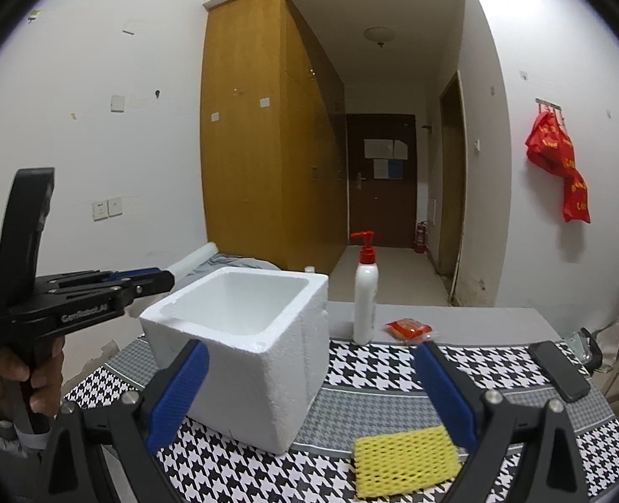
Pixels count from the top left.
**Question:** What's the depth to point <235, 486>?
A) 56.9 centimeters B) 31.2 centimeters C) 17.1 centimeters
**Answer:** C)

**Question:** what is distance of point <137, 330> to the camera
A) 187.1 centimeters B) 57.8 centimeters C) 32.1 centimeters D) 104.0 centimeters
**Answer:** D)

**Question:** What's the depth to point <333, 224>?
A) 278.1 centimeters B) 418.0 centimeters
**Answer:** A)

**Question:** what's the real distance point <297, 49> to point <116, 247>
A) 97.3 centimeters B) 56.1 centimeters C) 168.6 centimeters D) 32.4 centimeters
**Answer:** C)

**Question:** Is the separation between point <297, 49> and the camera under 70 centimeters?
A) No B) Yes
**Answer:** A)

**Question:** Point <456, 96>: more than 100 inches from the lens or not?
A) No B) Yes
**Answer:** A)

